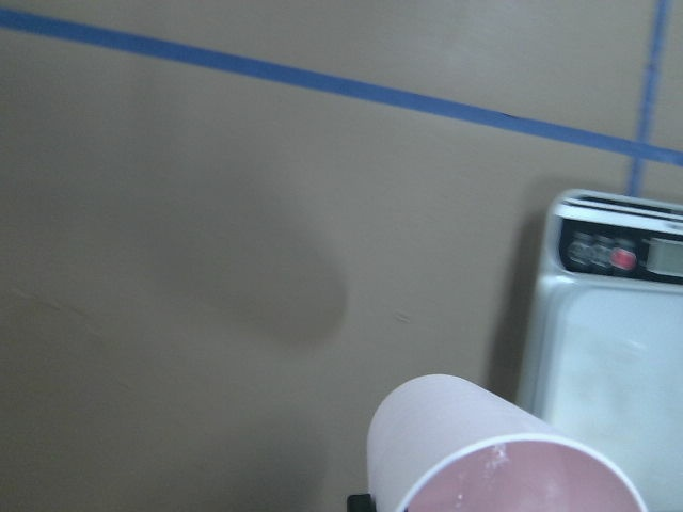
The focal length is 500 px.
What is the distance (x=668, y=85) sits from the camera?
334mm

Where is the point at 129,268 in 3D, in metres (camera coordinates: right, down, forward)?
(-0.115, 0.005, 0.270)

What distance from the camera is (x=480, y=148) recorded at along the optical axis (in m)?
0.31

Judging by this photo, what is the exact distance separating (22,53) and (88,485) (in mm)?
232

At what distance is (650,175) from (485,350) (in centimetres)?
16.5

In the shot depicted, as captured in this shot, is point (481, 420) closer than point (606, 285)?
Yes

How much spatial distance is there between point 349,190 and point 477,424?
167mm

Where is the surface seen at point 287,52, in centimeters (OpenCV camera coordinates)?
(-3.1, -11.7, 28.1)

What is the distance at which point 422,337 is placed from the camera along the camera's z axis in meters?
0.31

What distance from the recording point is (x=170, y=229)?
0.27 meters

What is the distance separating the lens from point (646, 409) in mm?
301

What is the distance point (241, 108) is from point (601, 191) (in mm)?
236

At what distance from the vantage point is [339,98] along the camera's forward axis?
0.947ft

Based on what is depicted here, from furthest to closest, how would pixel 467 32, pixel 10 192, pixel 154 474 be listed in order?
pixel 467 32
pixel 154 474
pixel 10 192

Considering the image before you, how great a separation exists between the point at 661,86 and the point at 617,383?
0.20m

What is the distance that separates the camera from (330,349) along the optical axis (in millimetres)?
296

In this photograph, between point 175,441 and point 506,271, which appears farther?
point 506,271

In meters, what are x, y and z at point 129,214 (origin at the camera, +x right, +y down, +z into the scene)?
(-0.115, -0.024, 0.268)

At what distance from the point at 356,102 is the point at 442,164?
0.06m

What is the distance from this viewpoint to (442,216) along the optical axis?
30.6 centimetres

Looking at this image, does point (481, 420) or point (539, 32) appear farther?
point (539, 32)

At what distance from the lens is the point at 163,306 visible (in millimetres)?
275

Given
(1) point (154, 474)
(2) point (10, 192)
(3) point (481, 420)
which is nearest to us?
(3) point (481, 420)
